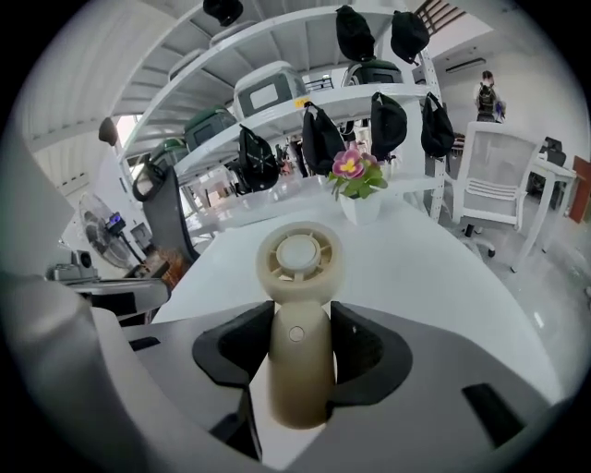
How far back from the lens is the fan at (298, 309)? 8.5 cm.
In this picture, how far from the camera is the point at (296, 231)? 11.4 cm.
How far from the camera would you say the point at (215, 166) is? 107.9 cm.
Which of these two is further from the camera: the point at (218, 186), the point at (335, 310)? The point at (218, 186).
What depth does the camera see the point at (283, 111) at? 41.7 cm.
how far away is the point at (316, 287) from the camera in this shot 8.8 cm.
